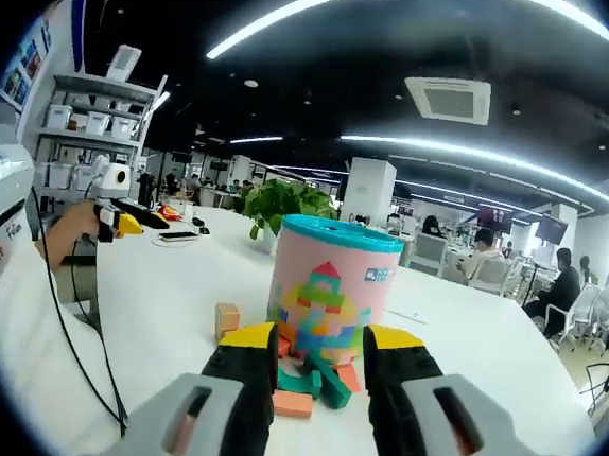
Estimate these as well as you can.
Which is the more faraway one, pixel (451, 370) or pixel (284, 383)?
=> pixel (451, 370)
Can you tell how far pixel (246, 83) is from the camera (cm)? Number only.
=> 302
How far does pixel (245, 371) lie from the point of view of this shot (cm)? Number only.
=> 6
